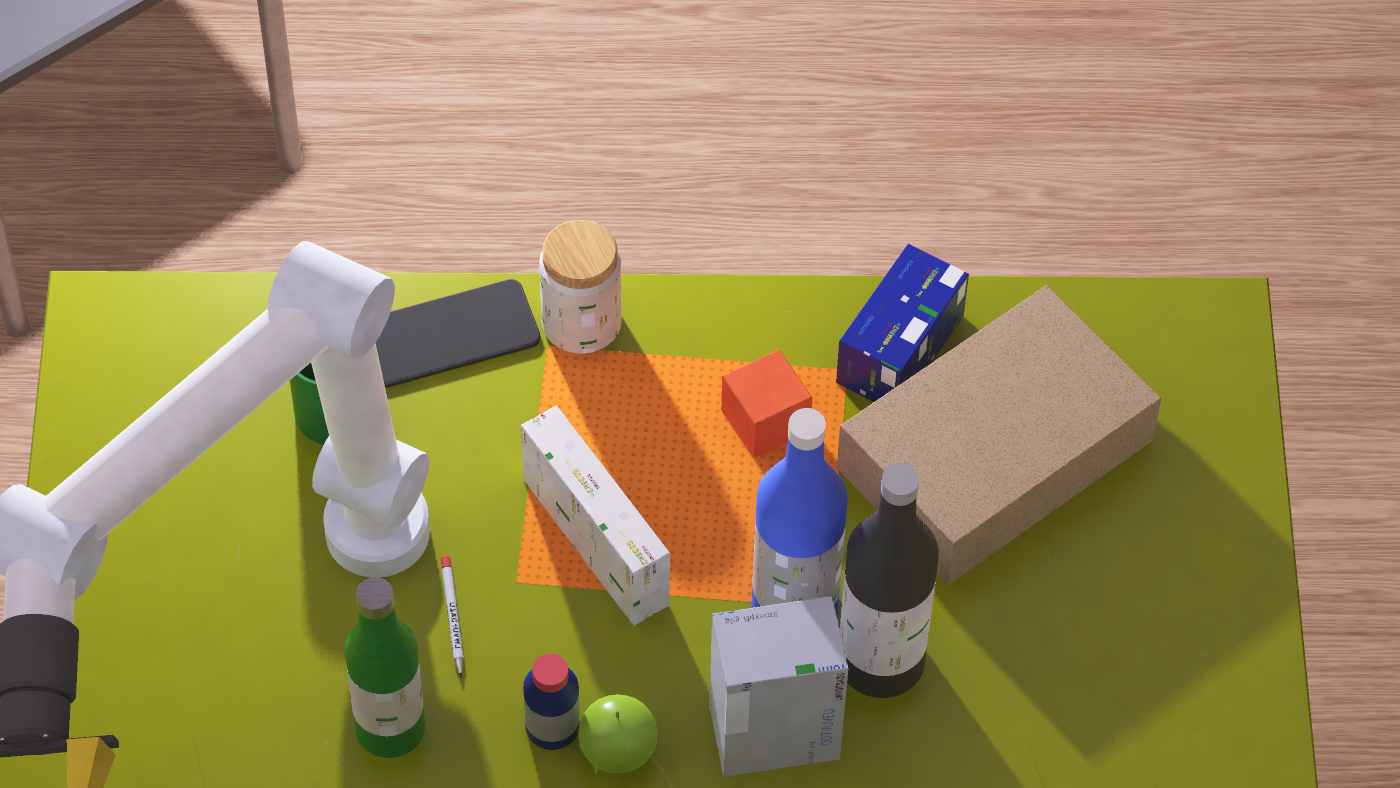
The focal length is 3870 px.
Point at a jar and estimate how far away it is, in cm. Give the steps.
Location: (580, 287)
Edge pixels: (540, 286), (620, 286)
Span in pixels = 620 - 540 = 80 px
Real span: about 7.1 cm
Depth = focal length * real span / span in pixels = 3870 * 7.1 / 80 = 343.5 cm
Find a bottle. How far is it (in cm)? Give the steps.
Location: (384, 675)
Edge pixels: (347, 672), (418, 662)
Span in pixels = sqrt((418 - 347)^2 + (672 - 662)^2) = 72 px
Real span: about 5.9 cm
Depth = focal length * real span / span in pixels = 3870 * 5.9 / 72 = 317.1 cm
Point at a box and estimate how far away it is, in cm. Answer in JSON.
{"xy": [777, 686], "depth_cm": 317.3}
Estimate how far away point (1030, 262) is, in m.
4.506
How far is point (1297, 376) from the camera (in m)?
4.426
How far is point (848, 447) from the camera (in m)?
3.413
